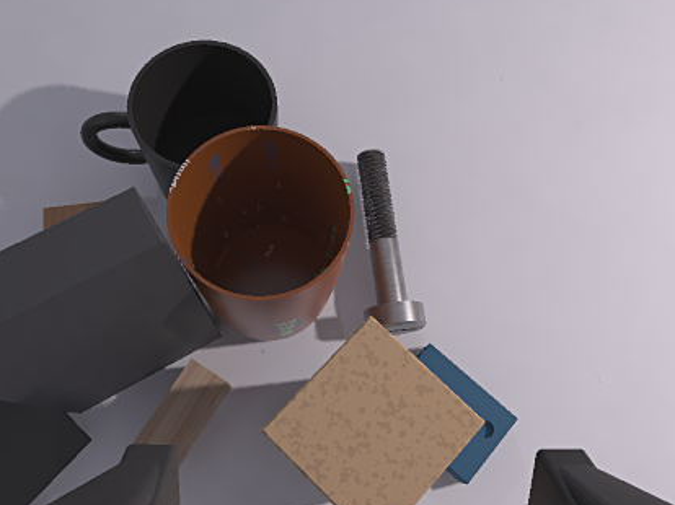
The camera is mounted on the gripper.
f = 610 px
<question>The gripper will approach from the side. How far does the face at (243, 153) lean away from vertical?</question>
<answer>0 degrees.</answer>
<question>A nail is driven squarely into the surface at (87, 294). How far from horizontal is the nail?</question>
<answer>0 degrees.</answer>
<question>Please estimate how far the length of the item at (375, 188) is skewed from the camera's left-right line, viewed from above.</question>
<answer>83 degrees.</answer>
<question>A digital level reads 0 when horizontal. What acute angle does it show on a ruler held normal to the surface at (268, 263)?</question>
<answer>90 degrees.</answer>
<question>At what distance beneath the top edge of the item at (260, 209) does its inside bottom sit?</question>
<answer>124 mm.</answer>
